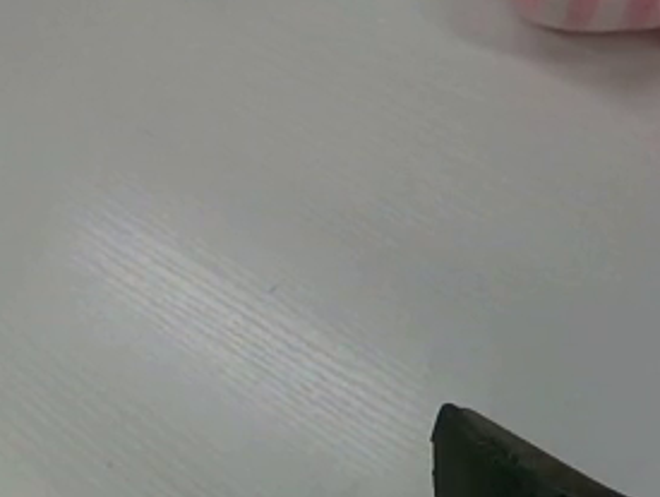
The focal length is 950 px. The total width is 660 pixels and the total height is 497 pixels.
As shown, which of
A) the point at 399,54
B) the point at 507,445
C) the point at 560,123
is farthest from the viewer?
the point at 399,54

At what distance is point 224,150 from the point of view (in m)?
0.403

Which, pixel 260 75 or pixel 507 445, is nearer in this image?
pixel 507 445

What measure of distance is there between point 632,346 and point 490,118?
0.335 ft

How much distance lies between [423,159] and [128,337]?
13.7 centimetres

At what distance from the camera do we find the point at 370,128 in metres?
0.392

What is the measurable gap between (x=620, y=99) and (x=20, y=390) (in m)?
0.262

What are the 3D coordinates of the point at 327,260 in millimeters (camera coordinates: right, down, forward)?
(-2, 5, 376)

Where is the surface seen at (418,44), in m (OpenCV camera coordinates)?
(0.035, -0.082, 0.401)

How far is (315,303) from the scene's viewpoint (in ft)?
1.216

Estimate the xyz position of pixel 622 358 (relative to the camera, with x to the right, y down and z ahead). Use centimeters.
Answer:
(9.9, 3.8, 34.1)

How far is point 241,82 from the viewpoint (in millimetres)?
413

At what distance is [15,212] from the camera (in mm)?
415

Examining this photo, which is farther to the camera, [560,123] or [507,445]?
[560,123]

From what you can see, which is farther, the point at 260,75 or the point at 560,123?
the point at 260,75

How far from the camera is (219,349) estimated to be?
1.220 ft

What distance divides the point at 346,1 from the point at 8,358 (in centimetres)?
21.0

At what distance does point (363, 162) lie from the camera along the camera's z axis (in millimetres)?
388

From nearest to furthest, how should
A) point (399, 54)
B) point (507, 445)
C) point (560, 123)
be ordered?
point (507, 445), point (560, 123), point (399, 54)

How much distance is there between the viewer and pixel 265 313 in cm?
37.3

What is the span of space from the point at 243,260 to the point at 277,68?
0.285 feet

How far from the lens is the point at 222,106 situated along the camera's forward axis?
1.348 ft

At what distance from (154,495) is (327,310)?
0.098 metres
